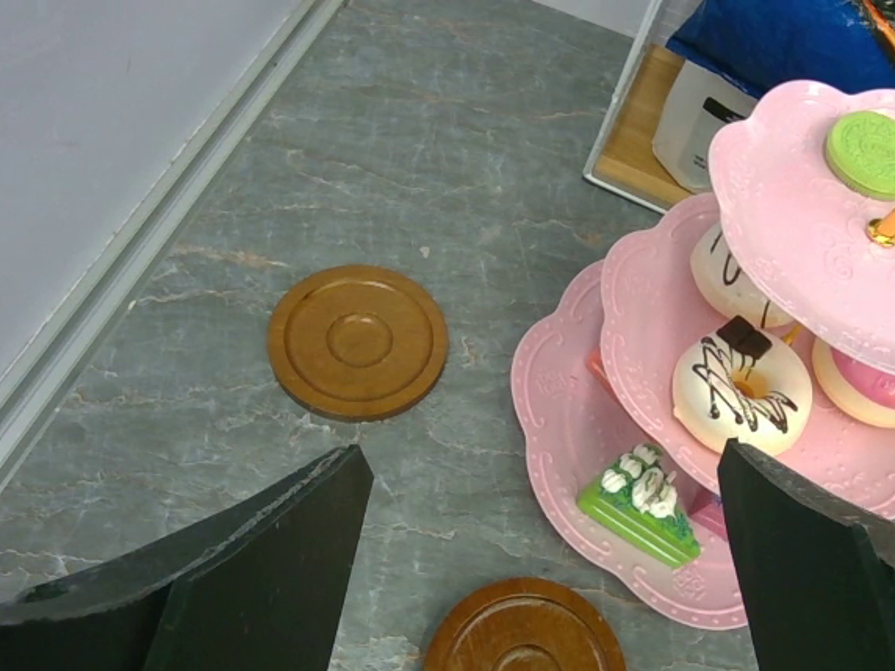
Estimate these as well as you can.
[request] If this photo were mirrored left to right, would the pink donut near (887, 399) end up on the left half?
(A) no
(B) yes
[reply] (B)
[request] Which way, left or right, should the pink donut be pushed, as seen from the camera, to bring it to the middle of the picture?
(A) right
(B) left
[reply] (B)
